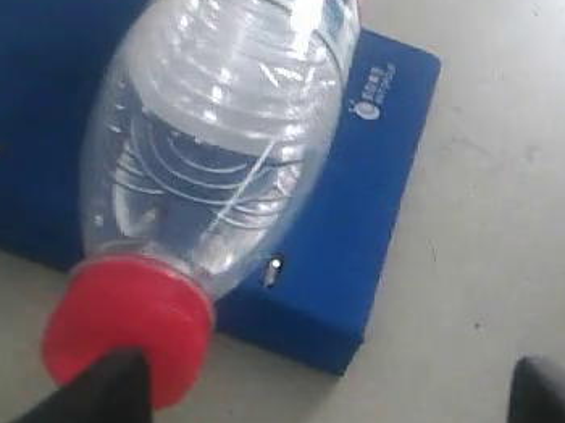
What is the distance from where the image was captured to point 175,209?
6.68 inches

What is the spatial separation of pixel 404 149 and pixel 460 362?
7.1 cm

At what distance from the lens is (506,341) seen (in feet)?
0.803

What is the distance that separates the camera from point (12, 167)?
0.746 feet

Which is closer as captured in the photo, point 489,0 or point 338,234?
point 338,234

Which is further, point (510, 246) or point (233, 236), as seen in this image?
point (510, 246)

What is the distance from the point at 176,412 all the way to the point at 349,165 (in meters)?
0.090

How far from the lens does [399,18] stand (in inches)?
13.23

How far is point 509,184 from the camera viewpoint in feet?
0.941

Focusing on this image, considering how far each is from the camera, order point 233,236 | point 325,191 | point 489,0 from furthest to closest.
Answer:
point 489,0 → point 325,191 → point 233,236

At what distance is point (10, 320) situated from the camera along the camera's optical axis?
8.95 inches

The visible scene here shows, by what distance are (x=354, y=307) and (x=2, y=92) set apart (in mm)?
122

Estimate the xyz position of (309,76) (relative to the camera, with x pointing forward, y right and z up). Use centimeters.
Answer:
(18.7, 0.6, 3.2)

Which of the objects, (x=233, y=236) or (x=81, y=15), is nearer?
(x=233, y=236)

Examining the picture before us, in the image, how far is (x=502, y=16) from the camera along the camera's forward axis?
349mm

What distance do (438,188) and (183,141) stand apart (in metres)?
0.132

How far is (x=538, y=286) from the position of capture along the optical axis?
26.0cm

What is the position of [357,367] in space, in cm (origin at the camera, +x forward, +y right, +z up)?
(23.3, 2.2, -4.6)

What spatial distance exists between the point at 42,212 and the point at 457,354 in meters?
0.127

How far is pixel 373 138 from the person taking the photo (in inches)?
10.20

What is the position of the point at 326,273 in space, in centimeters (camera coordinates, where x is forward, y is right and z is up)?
(22.1, 1.2, -1.7)

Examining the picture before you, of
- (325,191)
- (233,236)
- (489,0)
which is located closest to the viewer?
(233,236)

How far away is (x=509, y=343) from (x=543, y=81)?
13.1 cm
